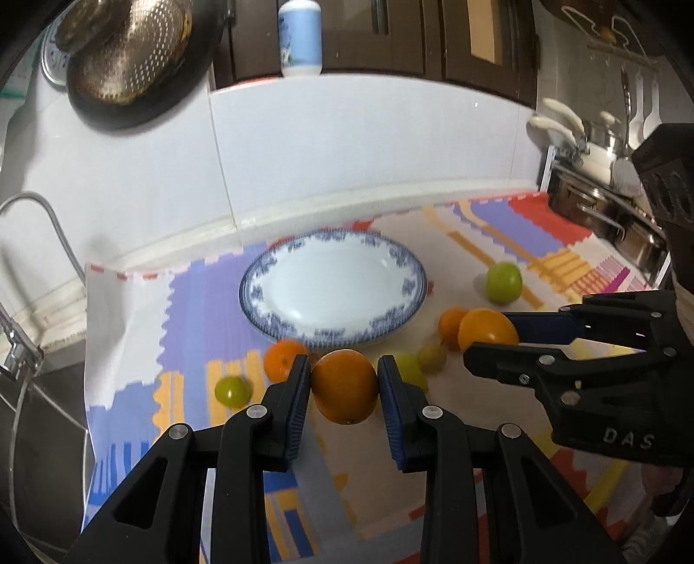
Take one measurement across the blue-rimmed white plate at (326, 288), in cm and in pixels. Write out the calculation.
Real size ~ 21.6 cm
Edges: (240, 288), (426, 288)
Apparent size = 426 - 240 = 186 px
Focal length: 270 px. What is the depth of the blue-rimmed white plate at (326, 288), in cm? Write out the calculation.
Depth = focal length * real size / apparent size = 270 * 21.6 / 186 = 31.4 cm
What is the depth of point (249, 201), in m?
0.353
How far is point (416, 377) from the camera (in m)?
0.175
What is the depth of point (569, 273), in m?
0.318
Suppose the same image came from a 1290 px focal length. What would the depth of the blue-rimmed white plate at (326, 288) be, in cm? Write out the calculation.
Depth = focal length * real size / apparent size = 1290 * 21.6 / 186 = 149.8 cm
